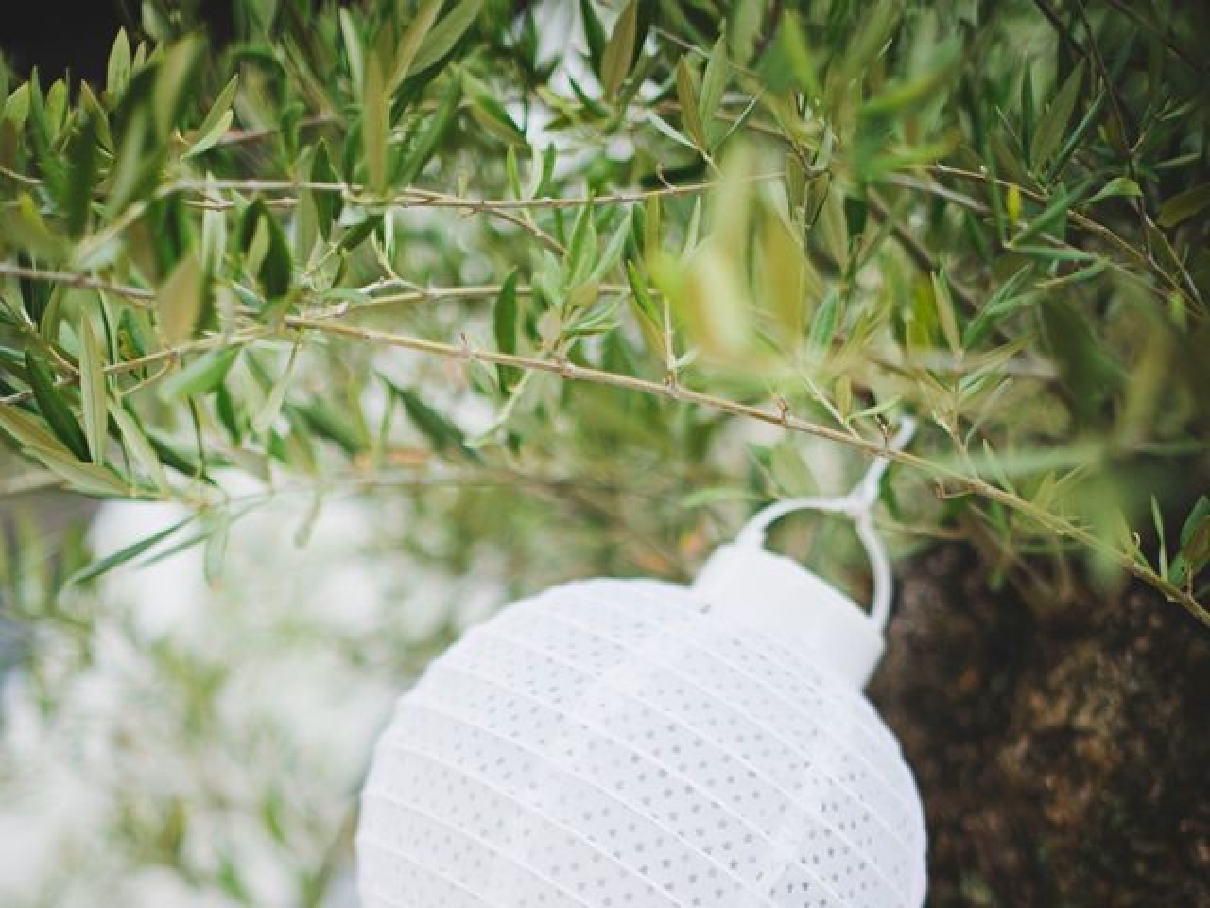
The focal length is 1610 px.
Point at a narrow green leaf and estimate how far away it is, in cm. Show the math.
Location: (93, 390)
Edge pixels: (87, 316), (99, 464)
Apparent size = √((99 − 87)² + (464 − 316)²) = 148 px
Real size ≈ 5.0 cm
Depth = focal length × real size / apparent size = 1610 × 5.0 / 148 = 54.4 cm
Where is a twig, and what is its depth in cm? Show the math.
Location: (768, 415)
Edge pixels: (292, 316), (1207, 611)
Apparent size = √((1207 − 292)² + (611 − 316)²) = 961 px
Real size ≈ 31.7 cm
Depth = focal length × real size / apparent size = 1610 × 31.7 / 961 = 53.1 cm
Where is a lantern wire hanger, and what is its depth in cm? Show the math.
Location: (853, 513)
Edge pixels: (738, 545), (914, 434)
Apparent size = √((914 − 738)² + (545 − 434)²) = 208 px
Real size ≈ 8.6 cm
Depth = focal length × real size / apparent size = 1610 × 8.6 / 208 = 66.6 cm
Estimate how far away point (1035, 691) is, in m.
0.782
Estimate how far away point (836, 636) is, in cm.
66.0
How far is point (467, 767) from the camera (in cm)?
58.5
